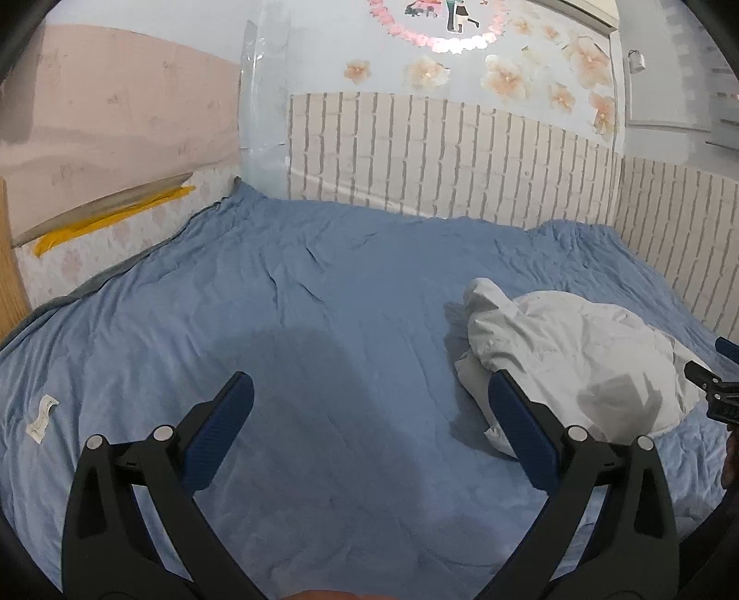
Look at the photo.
Depth-wise, the garment at (x=578, y=356) or the spot at (x=585, y=174): which comes first?

Of the garment at (x=578, y=356) and the spot at (x=585, y=174), the shallower in depth is the garment at (x=578, y=356).

Depth reading at the spot at (x=197, y=218)? Give it in inches.

The spot at (x=197, y=218) has a depth from the camera of 36.4 in.

please estimate depth for the spot at (x=260, y=382)
Give it in inches.

The z-distance from the camera to the spot at (x=260, y=382) is 15.2 in.

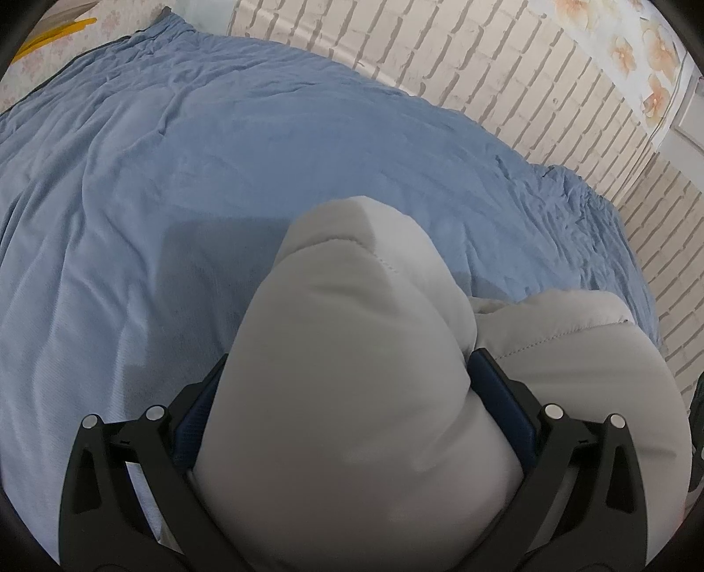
Depth-wise, the spot at (x=520, y=435) or the spot at (x=271, y=75): which comes first?

Of the spot at (x=520, y=435) and the spot at (x=271, y=75), the shallower in depth is the spot at (x=520, y=435).

Depth reading at the spot at (x=504, y=101)? Give it in inches.

The spot at (x=504, y=101) has a depth from the camera of 27.5 in.

please estimate depth for the spot at (x=294, y=123)
Give it in inches.

The z-distance from the camera to the spot at (x=294, y=123) is 12.7 in.

